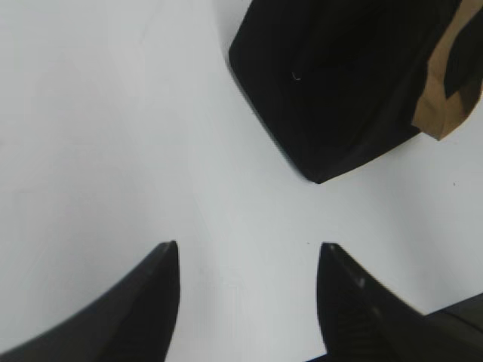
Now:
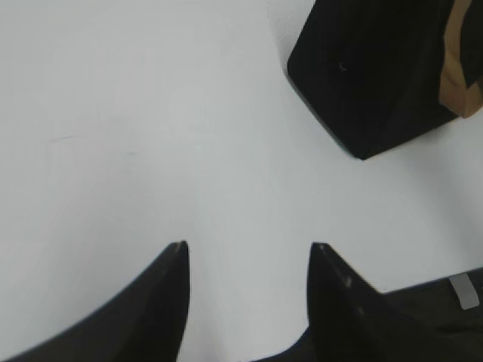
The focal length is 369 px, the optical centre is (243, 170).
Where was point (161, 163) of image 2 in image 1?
[41, 214]
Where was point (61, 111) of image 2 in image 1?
out of view
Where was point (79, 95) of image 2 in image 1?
out of view
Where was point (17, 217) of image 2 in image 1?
out of view
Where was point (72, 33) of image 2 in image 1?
out of view
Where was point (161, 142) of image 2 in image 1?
[38, 182]
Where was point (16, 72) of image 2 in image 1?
out of view
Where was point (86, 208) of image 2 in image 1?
out of view
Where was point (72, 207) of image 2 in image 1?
out of view
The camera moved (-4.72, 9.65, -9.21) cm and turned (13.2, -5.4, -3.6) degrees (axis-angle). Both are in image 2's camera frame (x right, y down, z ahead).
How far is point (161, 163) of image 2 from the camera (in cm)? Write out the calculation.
Same point in image 1: (41, 214)
Lens distortion: small
Without the rotation = (41, 214) rotated by (-13.2, 5.4, 3.6) degrees = (70, 288)
Shift in y = 288 − 163 = 125 px
Pixels from centre = 288 − 170 = 118 px
Depth = (focal length × move down − pixels from centre × move ahead) / shift = (369 × 9.65 − 118 × (-9.21)) / 125 = (3560.85 − (-1086.78)) / 125 = 4647.63 / 125 = 37.2 cm
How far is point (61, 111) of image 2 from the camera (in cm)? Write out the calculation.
Same point in image 1: out of view, so can't triangulate
Depth ≈ 39.6 cm
